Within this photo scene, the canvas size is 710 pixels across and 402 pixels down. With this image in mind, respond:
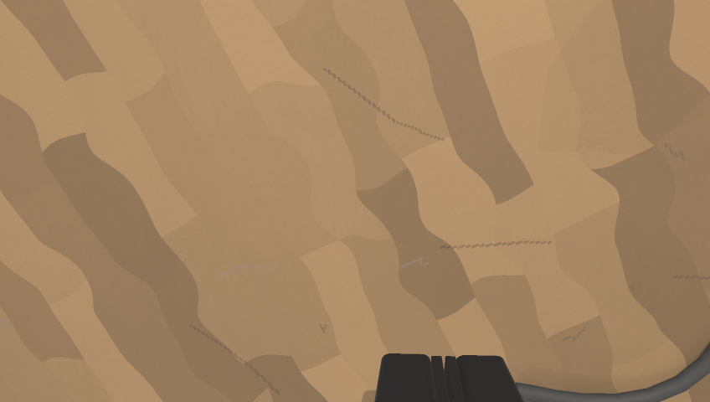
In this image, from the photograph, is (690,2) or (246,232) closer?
(690,2)

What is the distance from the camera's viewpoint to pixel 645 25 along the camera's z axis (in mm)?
130

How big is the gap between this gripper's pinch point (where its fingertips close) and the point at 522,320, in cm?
4.1

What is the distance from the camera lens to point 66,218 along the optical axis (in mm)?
151

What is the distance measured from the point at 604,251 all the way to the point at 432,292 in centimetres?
4.1

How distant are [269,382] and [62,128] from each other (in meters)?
0.080

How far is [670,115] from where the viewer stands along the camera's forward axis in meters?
0.136

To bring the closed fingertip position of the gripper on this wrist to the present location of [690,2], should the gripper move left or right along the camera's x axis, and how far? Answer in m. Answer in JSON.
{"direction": "right", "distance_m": 0.050}

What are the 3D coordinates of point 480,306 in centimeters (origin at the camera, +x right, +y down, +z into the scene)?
(3.0, 2.5, 15.5)

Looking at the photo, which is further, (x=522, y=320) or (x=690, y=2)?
(x=522, y=320)

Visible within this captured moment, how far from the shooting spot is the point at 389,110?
0.454 ft

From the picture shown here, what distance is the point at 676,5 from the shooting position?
0.420ft

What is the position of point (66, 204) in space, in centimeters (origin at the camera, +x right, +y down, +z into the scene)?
(-6.7, 0.1, 15.0)

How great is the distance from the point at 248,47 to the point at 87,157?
4.5 centimetres

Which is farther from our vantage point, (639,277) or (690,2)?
(639,277)

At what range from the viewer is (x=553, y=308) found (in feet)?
0.506

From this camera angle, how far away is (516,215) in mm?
146

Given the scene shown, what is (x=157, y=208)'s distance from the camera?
14.9 cm

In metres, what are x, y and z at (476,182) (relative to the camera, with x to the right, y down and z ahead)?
(0.027, -0.004, 0.143)

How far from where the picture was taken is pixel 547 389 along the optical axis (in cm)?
16.0

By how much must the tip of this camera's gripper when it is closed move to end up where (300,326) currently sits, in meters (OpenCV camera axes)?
(-0.030, -0.006, 0.035)

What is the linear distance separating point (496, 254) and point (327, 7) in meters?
0.067

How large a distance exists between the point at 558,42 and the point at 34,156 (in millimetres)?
117

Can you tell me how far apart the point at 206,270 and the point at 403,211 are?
1.96 inches
